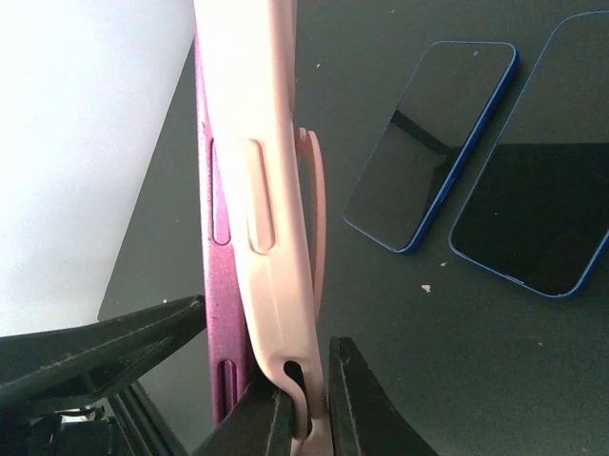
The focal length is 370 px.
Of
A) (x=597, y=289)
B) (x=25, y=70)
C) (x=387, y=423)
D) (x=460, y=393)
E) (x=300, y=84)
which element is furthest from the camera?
(x=25, y=70)

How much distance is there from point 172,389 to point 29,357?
0.353 m

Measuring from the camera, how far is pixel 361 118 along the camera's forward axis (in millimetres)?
314

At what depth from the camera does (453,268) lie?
0.729ft

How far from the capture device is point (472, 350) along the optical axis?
202 mm

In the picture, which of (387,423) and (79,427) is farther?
(79,427)

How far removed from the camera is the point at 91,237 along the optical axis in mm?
697

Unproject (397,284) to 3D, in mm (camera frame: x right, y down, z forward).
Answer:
(64, 37, 247)

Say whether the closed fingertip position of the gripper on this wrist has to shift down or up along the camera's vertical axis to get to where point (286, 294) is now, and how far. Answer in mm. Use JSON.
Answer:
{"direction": "up", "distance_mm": 22}

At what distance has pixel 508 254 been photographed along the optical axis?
0.196 meters

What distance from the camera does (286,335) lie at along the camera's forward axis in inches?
2.59

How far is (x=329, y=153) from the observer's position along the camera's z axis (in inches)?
13.00

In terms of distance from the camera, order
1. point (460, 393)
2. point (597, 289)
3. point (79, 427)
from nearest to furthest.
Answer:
point (597, 289), point (460, 393), point (79, 427)

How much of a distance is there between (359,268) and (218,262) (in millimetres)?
217

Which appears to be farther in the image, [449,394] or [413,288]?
[413,288]

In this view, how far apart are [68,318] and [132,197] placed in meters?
0.258

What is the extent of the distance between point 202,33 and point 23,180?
0.727 m

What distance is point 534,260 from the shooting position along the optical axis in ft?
0.613

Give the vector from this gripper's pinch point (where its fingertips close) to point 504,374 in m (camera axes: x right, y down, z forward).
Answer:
(0.101, 0.041, 0.092)

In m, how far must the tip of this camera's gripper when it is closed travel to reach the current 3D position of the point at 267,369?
0.031

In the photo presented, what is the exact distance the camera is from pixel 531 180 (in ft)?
0.647

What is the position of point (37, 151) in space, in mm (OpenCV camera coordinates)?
(-446, -132, 624)

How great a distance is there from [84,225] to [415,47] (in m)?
0.645

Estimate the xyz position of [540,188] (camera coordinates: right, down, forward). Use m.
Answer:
(0.125, -0.021, 0.193)

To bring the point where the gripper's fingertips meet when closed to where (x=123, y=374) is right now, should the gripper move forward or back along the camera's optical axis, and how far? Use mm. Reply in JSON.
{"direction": "forward", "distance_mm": 37}

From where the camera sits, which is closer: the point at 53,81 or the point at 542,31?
the point at 542,31

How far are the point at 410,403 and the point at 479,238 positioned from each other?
105mm
